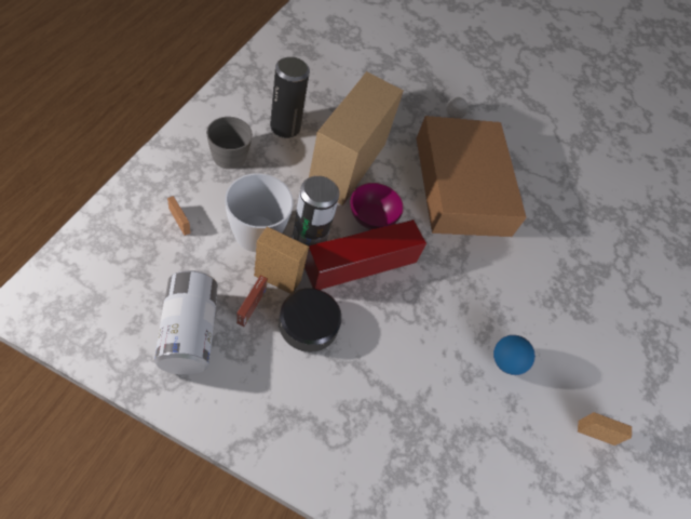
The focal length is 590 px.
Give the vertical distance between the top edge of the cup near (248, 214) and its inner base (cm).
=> 8.2
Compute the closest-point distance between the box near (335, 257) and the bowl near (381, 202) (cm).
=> 1.1
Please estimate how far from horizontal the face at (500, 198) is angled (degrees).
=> 0
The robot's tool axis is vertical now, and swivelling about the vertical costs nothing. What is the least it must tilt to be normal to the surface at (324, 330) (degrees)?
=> 1
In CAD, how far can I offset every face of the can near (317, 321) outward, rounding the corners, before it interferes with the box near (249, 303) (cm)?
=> 3.4
